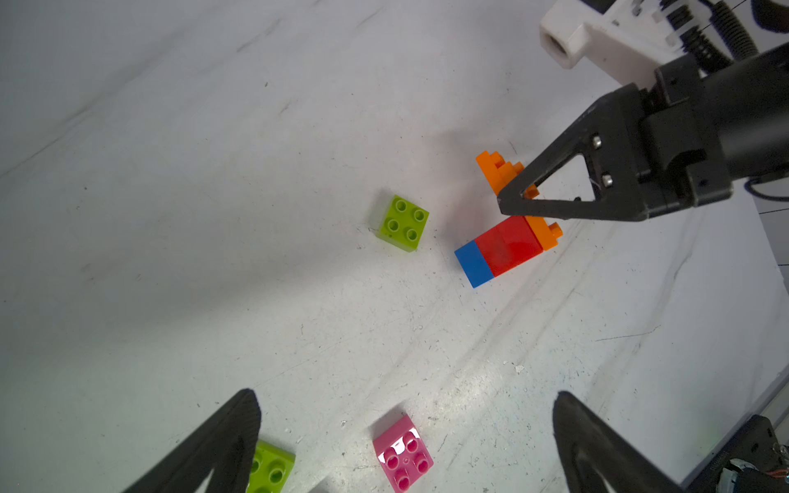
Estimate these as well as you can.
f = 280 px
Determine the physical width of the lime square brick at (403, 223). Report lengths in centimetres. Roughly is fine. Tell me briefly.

Approximately 3 centimetres.

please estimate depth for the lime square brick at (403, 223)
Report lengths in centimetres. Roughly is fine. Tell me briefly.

Looks like 21 centimetres.

